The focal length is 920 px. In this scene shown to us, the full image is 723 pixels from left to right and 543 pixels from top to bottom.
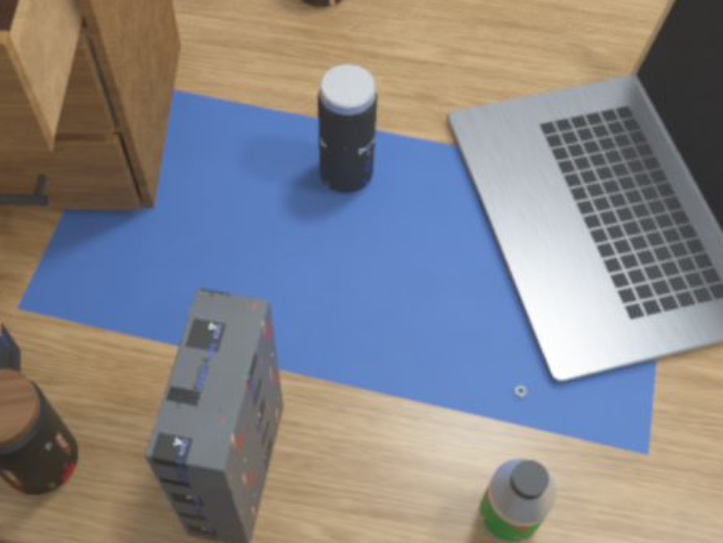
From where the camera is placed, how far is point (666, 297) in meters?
0.95

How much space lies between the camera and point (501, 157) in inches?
41.08

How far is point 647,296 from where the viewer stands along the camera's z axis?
0.95 m

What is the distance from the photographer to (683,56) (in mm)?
1004

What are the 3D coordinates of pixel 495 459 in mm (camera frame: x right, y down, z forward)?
(128, 179, 876)

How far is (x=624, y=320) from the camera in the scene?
941mm

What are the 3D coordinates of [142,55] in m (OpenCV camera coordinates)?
(-0.224, -0.221, 0.938)

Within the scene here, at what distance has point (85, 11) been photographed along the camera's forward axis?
76.3cm

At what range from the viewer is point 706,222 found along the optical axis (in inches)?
39.55

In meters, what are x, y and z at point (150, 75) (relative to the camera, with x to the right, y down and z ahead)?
(-0.224, -0.208, 0.976)

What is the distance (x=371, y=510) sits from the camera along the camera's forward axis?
2.781 feet

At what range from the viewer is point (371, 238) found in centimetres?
99.8
